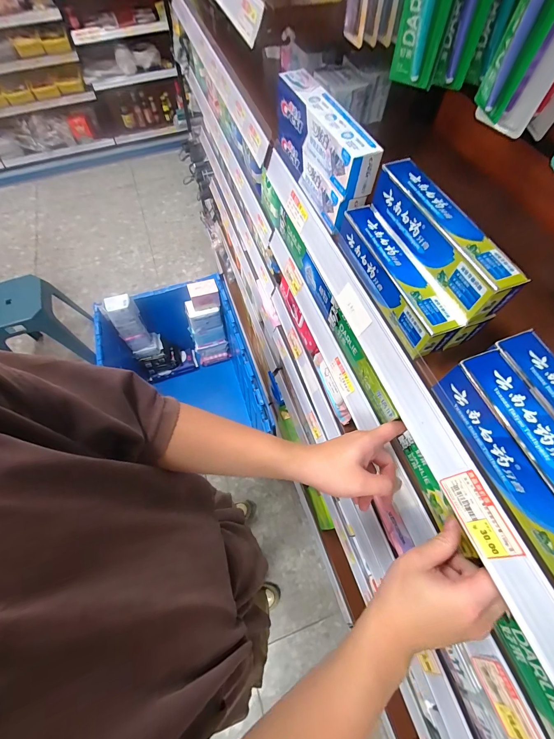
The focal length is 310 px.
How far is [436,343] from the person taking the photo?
0.296 m

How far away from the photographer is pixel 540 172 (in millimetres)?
424

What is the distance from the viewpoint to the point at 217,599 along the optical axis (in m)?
0.366

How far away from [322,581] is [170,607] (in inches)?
52.16

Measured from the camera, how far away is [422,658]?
0.485 metres

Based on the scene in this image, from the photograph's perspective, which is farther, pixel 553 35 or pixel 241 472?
pixel 241 472

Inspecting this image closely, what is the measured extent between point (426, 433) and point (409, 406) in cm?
3.2

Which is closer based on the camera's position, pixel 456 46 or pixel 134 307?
pixel 456 46

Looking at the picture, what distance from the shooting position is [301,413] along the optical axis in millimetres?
1133

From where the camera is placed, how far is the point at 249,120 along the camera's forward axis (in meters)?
0.551

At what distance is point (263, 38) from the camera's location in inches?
16.20

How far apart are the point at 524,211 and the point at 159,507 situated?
66.0cm

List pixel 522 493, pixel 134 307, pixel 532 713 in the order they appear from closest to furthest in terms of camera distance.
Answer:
pixel 522 493, pixel 532 713, pixel 134 307

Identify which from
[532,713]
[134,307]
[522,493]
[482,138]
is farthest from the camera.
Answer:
[134,307]

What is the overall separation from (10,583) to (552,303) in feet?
2.258

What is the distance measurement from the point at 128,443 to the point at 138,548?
0.107 metres

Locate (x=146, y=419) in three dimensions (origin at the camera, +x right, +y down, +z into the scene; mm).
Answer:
(-160, 61, 375)

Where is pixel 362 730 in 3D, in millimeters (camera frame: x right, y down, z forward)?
(76, 322, 273)

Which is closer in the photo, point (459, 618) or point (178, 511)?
point (459, 618)

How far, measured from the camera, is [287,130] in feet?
1.451

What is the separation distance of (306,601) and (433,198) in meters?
1.561

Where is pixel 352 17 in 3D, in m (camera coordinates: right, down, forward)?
(0.092, -0.430, 0.375)

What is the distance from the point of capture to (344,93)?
46.7 centimetres
